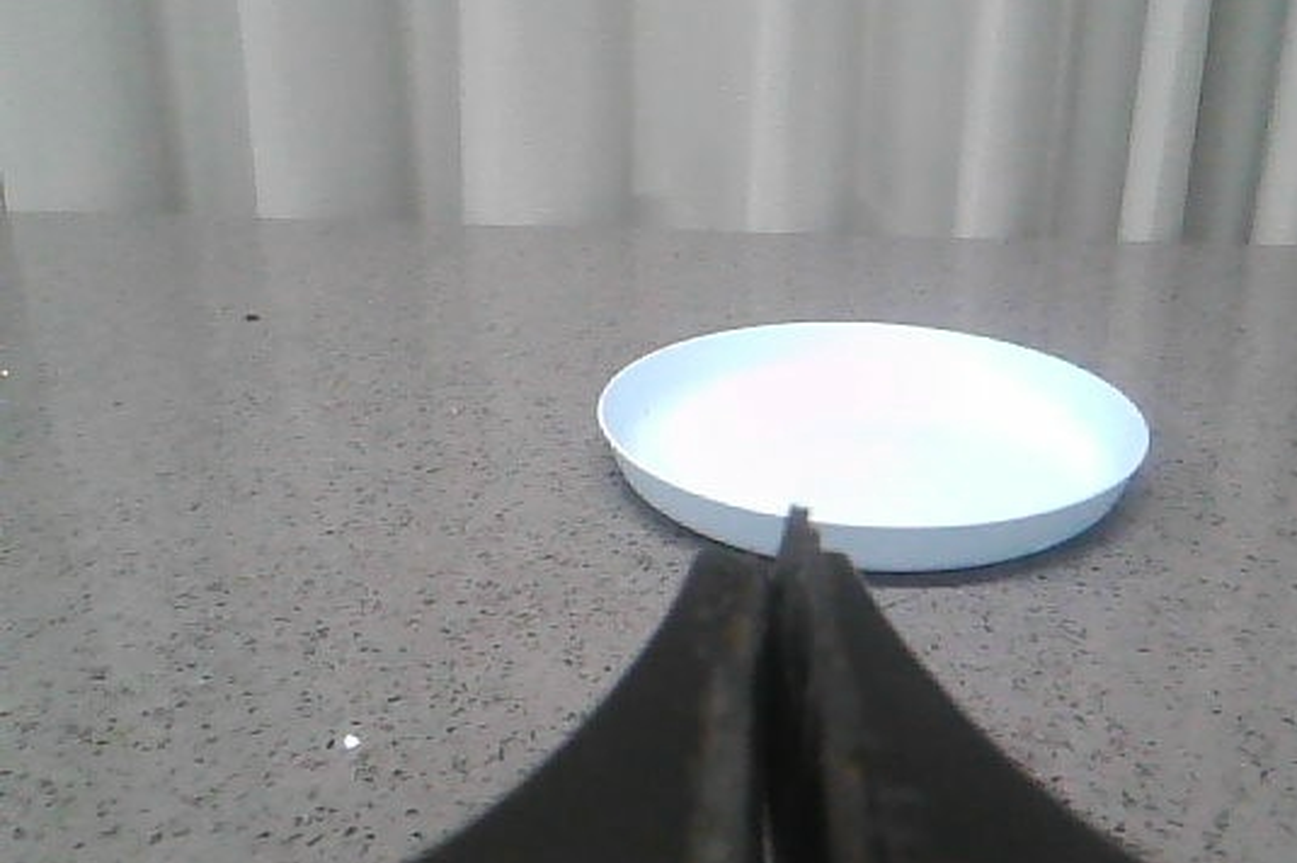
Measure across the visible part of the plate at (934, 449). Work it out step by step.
True span ~ 17.5 cm
Edges: (599, 418), (1134, 472)
Span in pixels = sqrt((1134 - 599)**2 + (472 - 418)**2) = 538 px
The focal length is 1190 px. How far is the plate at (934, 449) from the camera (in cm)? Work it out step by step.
Distance = focal length * true span / span in pixels = 1190 * 17.5 / 538 = 38.7 cm
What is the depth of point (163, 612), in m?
0.312
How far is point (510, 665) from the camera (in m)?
0.292
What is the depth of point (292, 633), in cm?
30.4
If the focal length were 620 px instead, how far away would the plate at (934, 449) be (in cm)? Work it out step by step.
Distance = focal length * true span / span in pixels = 620 * 17.5 / 538 = 20.2 cm
